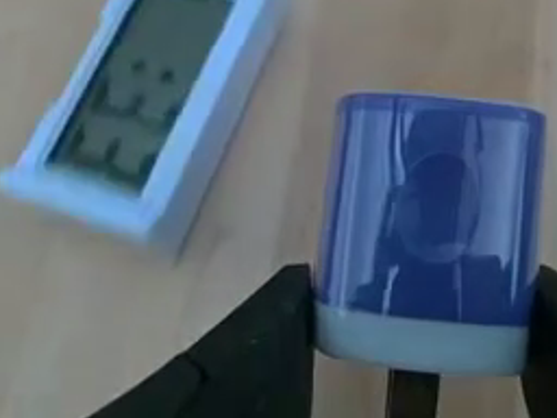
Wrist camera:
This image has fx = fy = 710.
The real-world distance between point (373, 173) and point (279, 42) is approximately 7.5 cm.
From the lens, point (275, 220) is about 14.1 cm away.
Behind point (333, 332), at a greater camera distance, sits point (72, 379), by 4.9 cm.
